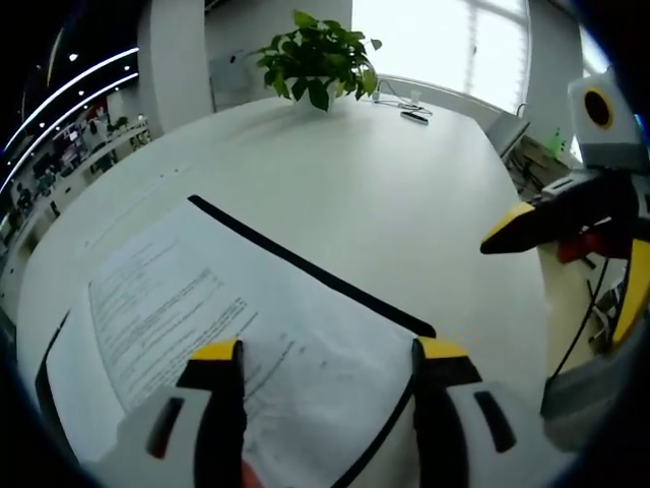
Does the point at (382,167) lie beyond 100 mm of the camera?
Yes
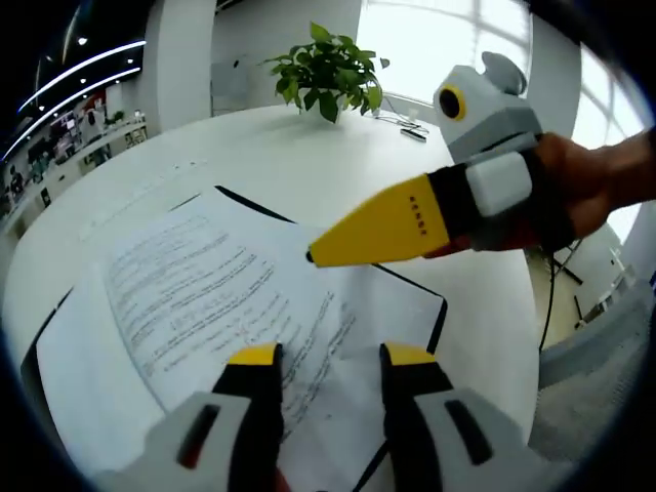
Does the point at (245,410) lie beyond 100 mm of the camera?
No
